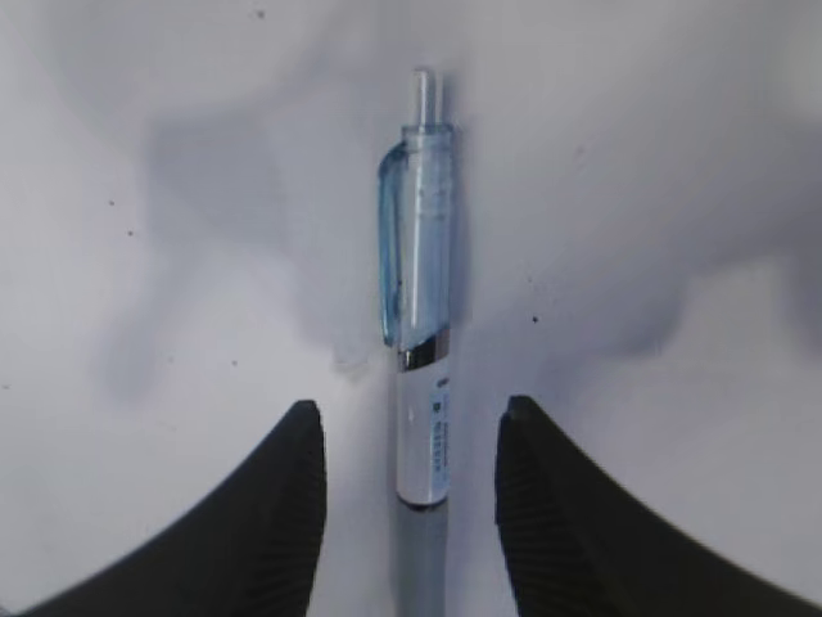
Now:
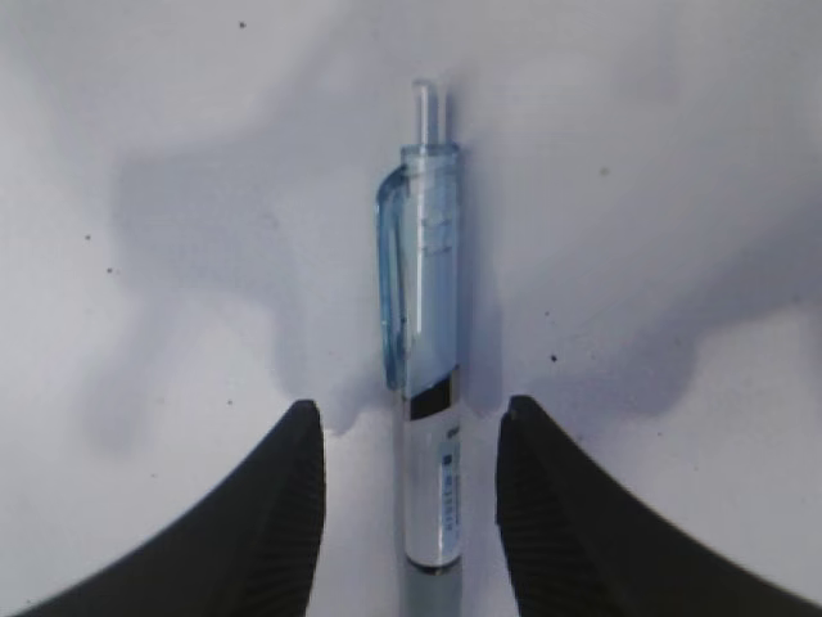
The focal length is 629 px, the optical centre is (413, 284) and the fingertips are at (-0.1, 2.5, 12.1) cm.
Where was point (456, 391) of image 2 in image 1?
[447, 346]
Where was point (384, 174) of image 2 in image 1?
[386, 149]
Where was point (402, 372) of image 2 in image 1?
[397, 329]
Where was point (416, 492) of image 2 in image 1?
[408, 437]
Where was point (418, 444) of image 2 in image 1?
[411, 393]
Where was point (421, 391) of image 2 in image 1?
[415, 346]
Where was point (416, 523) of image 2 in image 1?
[408, 465]
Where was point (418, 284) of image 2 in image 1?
[414, 248]
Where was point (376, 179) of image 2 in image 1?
[379, 153]
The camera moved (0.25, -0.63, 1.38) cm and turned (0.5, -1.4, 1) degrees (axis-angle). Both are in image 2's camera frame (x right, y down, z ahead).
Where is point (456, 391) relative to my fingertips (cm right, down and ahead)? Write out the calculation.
In image 1: (447, 346)
Lens distortion: small
Corrected for the turn = (447, 346) rotated by (-0.5, 1.4, -1) degrees = (464, 351)
Parallax in y = 351 − 391 = -40 px
Pixels from centre = 351 − 284 = 67 px
Depth = (focal length × move down − pixels from centre × move ahead) ÷ parallax = (629 × (-0.63) − 67 × 1.38) ÷ (-40) = (-396.27 − 92.46) ÷ (-40) = -488.73 ÷ (-40) = 12.2 cm
Right of the camera = (x − centre x) × depth ÷ focal length = (456 − 413) × 12.2 ÷ 629 = 0.8 cm
Down from the camera = (y − centre y) × depth ÷ focal length = (391 − 284) × 12.2 ÷ 629 = 2.1 cm
From the fingertips = (right, down, depth) − fingertips = (0.8, 2.1, 12.2) − (-0.1, 2.5, 12.1) = (0.9, -0.4, 0.1) cm
Between the fingers? yes
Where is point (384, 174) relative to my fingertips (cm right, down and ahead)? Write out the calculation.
In image 1: (386, 149)
Lens distortion: small
Corrected for the turn = (386, 149) rotated by (-0.5, 1.4, -1) degrees = (399, 155)
Parallax in y = 155 − 174 = -19 px
Pixels from centre = 155 − 284 = -129 px
Depth = (focal length × move down − pixels from centre × move ahead) ÷ parallax = (629 × (-0.63) − (-129) × 1.38) ÷ (-19) = (-396.27 − (-178.02)) ÷ (-19) = -218.25 ÷ (-19) = 11.5 cm
Right of the camera = (x − centre x) × depth ÷ focal length = (384 − 413) × 11.5 ÷ 629 = -0.5 cm
Down from the camera = (y − centre y) × depth ÷ focal length = (174 − 284) × 11.5 ÷ 629 = -2.0 cm
From the fingertips = (right, down, depth) − fingertips = (-0.5, -2.0, 11.5) − (-0.1, 2.5, 12.1) = (-0.4, -4.5, -0.6) cm
Between the fingers? no
